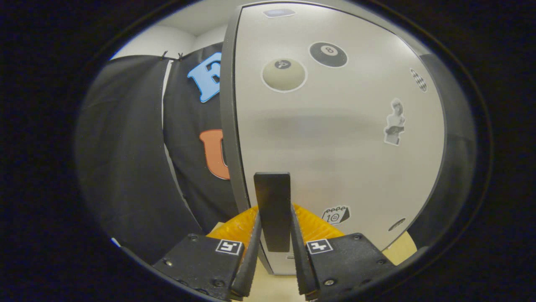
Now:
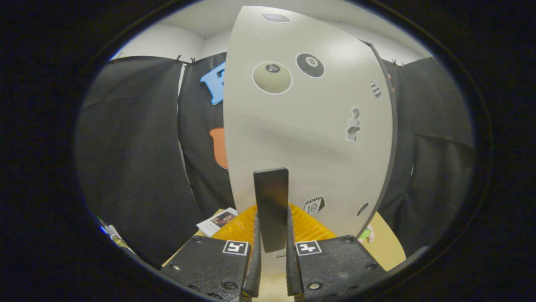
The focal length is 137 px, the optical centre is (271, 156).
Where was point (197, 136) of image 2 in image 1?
[186, 141]
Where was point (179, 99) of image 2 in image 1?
[164, 99]
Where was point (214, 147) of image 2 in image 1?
[206, 152]
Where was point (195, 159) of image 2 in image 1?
[186, 168]
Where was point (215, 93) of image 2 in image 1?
[204, 89]
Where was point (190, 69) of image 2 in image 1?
[177, 66]
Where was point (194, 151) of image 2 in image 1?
[184, 158]
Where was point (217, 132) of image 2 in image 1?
[208, 135]
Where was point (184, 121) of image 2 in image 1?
[171, 123]
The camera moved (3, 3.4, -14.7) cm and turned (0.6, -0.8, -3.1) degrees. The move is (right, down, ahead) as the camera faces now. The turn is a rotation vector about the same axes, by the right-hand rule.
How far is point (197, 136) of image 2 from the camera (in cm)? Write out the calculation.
In image 1: (186, 141)
Lens distortion: too large to triangulate
Estimated depth ≈ 82.4 cm
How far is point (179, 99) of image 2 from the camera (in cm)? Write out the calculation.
In image 1: (164, 99)
Lens distortion: too large to triangulate
Estimated depth ≈ 78.8 cm
